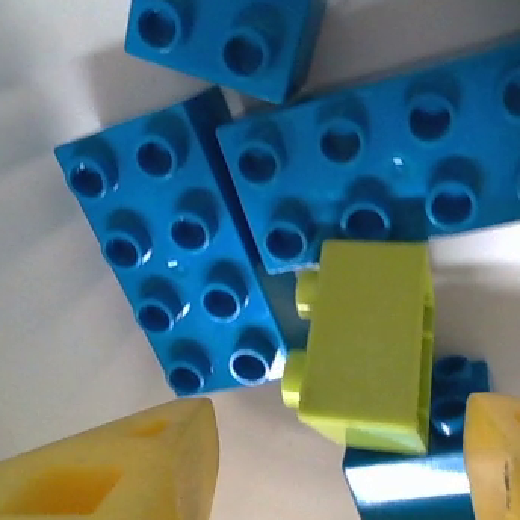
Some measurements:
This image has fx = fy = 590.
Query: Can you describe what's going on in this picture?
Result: Several toy building bricks lie close together on a pale surface, most of them blue, with one yellow-green brick on its side. Two yellowish gripper fingers reach in from the lower left and lower right edges.
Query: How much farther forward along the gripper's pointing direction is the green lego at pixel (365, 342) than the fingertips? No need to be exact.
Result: Roughly 13 millimetres
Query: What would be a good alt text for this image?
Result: Close-up of blue and lime-green toy building bricks on a pale surface, with yellowish gripper fingers at the lower edges.
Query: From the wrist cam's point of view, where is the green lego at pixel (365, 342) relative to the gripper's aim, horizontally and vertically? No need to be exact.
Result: 4 millimetres to the right, 5 millimetres up
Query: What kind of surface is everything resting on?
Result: It all rests on a plain, smooth-looking, whitish surface.
